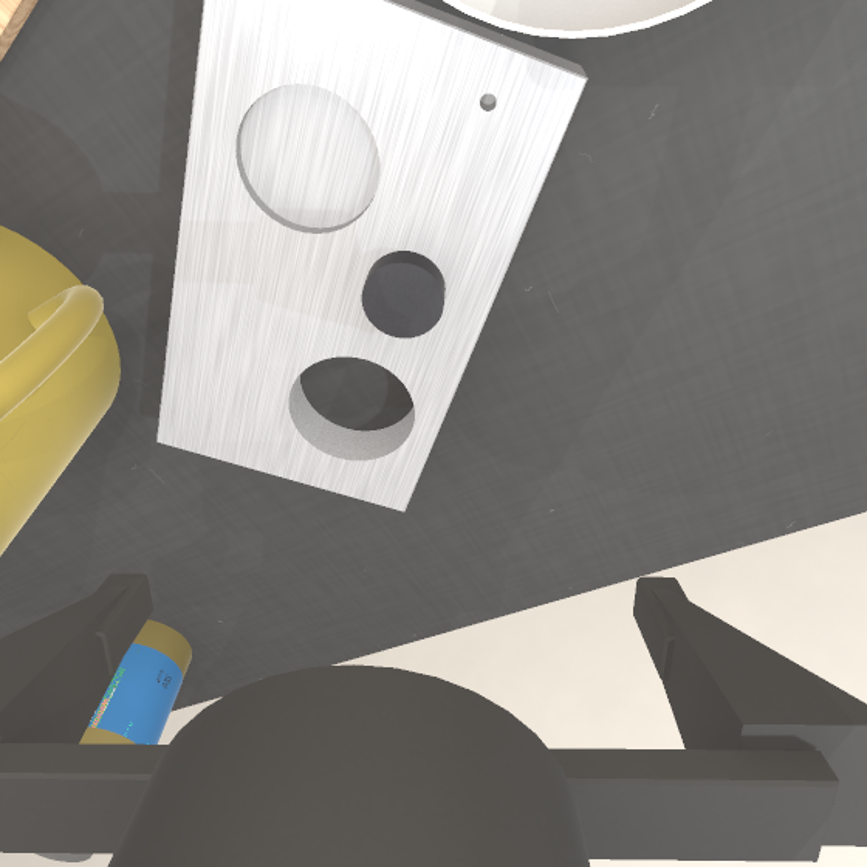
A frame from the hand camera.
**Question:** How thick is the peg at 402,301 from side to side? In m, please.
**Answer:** 0.025

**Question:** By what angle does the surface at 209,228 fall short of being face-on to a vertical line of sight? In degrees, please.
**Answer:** 0

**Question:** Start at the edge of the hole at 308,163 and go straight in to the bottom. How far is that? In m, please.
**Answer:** 0.005

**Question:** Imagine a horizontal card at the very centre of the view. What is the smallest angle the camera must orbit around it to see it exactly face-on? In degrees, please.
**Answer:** 37

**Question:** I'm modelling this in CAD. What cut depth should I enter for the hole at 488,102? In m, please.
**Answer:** 0.008

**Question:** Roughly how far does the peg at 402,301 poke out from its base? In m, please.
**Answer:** 0.009

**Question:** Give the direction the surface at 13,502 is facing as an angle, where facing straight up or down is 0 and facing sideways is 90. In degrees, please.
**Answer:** 90

